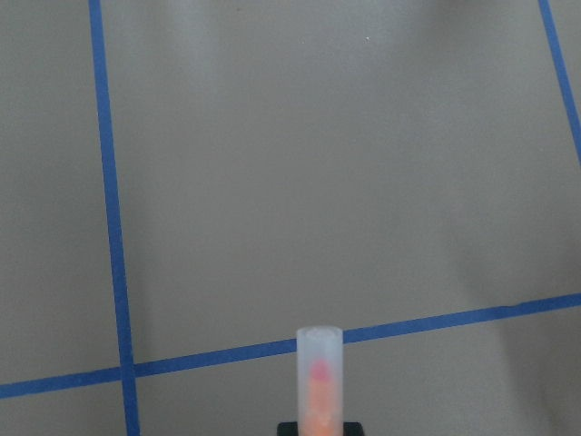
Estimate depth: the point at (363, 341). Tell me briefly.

33.2 cm, roughly.

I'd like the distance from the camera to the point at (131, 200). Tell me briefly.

The point at (131, 200) sits about 33.5 cm away.

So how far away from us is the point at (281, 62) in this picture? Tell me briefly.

Approximately 35.9 cm.

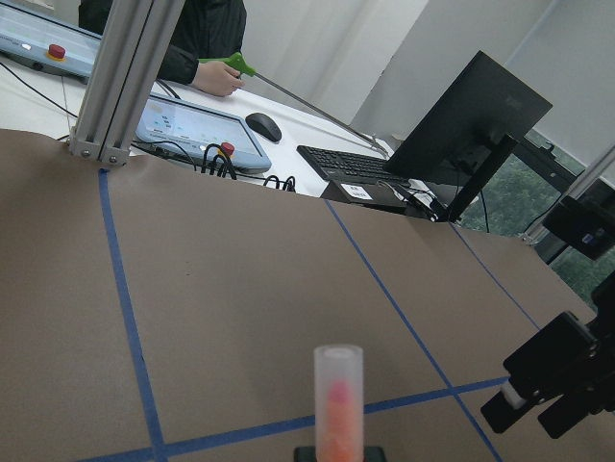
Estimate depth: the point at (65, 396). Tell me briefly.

33.2 cm, roughly.

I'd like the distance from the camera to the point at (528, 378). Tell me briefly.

The point at (528, 378) sits about 33.8 cm away.

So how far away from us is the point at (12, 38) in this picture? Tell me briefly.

Approximately 84.0 cm.

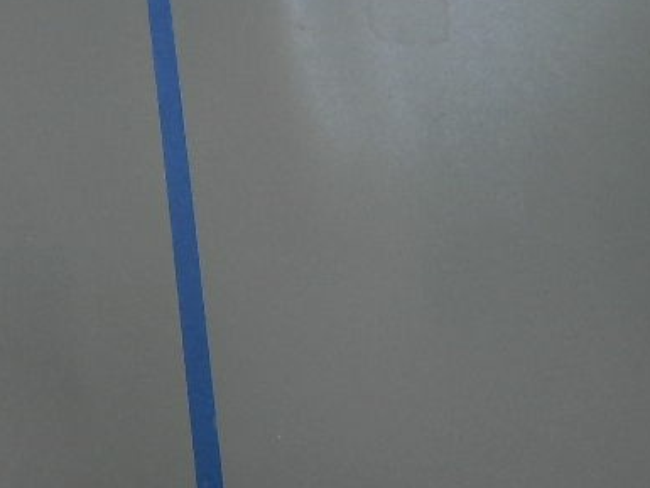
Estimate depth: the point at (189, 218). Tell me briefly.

32.2 cm, roughly.

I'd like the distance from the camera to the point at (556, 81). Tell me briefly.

The point at (556, 81) sits about 37.0 cm away.

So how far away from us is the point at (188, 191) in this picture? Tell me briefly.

Approximately 32.5 cm.

